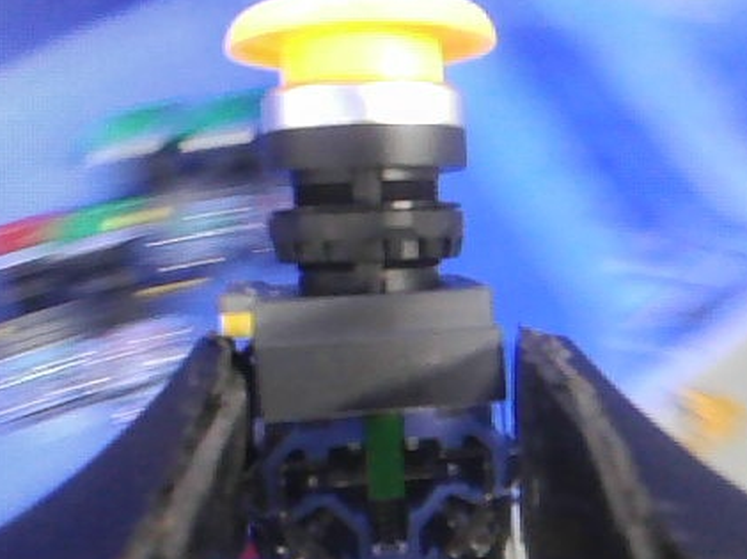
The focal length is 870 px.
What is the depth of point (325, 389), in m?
0.111
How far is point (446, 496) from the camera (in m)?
0.114
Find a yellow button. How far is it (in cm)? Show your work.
Pixel: (366, 32)
Opposite edges: (227, 35), (493, 32)
Apparent size = √((493 − 227)² + (35 − 32)²) = 266 px
Actual size ≈ 3.7 cm
Depth = focal length × actual size ÷ apparent size = 870 × 3.7 ÷ 266 = 12.1 cm
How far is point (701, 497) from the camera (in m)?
0.079
